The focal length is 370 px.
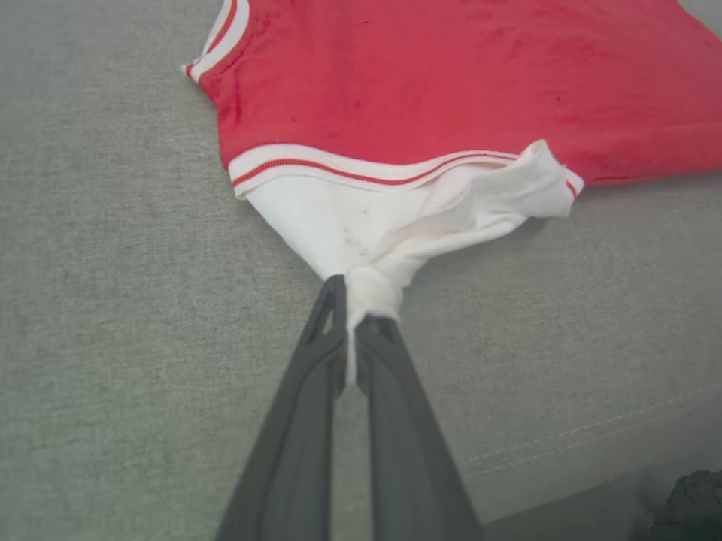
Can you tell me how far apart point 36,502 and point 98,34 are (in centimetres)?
25.5

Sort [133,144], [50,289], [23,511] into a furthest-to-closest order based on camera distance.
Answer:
[133,144] > [50,289] > [23,511]

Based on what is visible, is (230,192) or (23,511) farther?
(230,192)

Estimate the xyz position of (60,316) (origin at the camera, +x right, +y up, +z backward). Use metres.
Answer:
(-0.121, -0.019, -0.146)

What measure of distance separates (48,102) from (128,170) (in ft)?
0.235

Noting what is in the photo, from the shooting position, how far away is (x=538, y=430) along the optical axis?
0.560 ft

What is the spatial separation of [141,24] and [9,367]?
21.8 cm

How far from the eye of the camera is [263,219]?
6.91 inches

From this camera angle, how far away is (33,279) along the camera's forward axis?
0.150 m

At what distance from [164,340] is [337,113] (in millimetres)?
148

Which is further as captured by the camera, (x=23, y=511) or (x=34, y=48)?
(x=34, y=48)

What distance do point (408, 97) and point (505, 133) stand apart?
0.065 meters

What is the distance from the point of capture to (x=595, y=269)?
206 millimetres

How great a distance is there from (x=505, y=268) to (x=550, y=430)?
8.2 cm

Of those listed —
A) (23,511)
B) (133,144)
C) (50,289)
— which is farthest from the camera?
(133,144)

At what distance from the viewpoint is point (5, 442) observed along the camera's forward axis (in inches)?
5.05

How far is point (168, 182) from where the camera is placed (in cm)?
17.7

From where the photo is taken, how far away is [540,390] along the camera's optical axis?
0.176 m

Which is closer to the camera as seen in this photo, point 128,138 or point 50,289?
point 50,289

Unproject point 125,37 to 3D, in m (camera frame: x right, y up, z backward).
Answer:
(-0.148, 0.146, -0.221)

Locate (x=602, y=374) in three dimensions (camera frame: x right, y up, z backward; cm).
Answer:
(12.2, -5.2, -18.2)

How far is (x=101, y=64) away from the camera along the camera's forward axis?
207 mm

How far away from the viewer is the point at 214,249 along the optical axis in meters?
0.166
